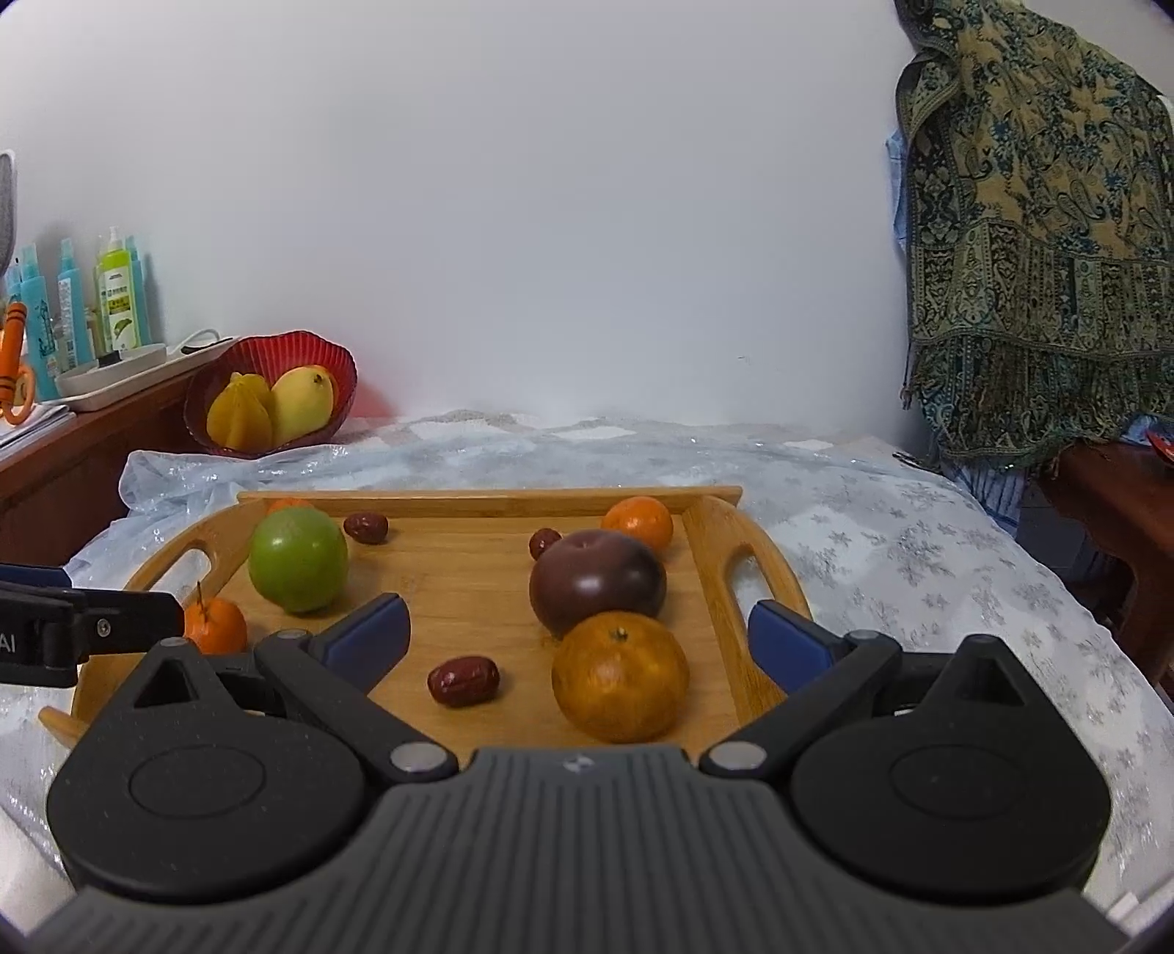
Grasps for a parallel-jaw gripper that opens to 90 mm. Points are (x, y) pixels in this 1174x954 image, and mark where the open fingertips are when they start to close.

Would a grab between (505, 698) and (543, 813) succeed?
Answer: No

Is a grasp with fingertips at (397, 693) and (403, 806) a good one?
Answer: No

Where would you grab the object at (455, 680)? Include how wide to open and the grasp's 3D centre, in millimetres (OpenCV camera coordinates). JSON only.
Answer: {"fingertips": [[457, 647], [475, 745]], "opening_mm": 61, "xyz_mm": [-52, 99, 225]}

